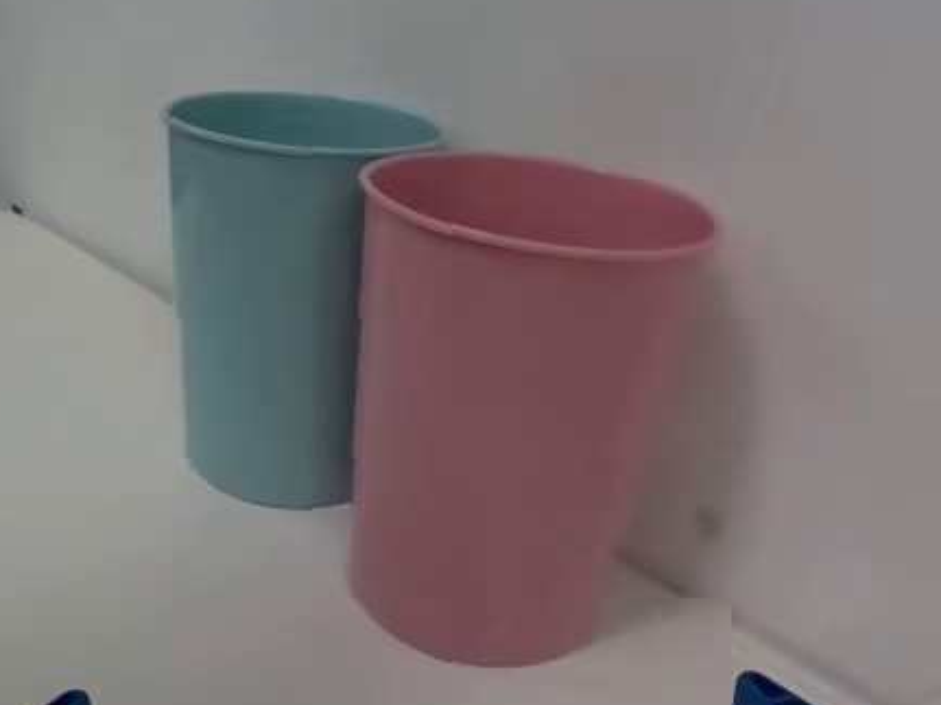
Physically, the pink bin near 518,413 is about 10 in in length.
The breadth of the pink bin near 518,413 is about 6 in.
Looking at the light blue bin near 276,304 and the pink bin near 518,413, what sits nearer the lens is the pink bin.
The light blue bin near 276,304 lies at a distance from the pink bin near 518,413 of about 7 in.
